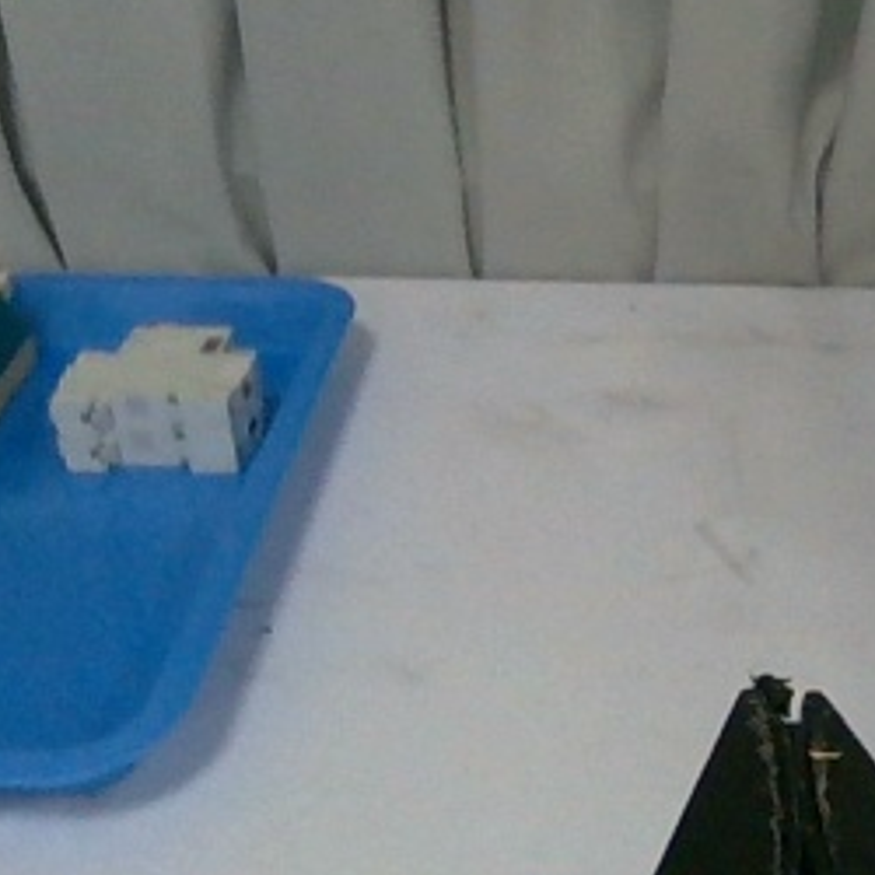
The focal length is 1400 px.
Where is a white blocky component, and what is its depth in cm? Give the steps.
Location: (166, 400)
Edge pixels: (54, 399), (264, 399)
Size in the image = 264 - 54 = 210 px
Actual size ≈ 8.3 cm
Depth = focal length · actual size / size in the image = 1400 · 8.3 / 210 = 55.3 cm
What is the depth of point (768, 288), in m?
0.734
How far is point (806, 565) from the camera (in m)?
0.538
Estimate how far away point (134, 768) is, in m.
0.439
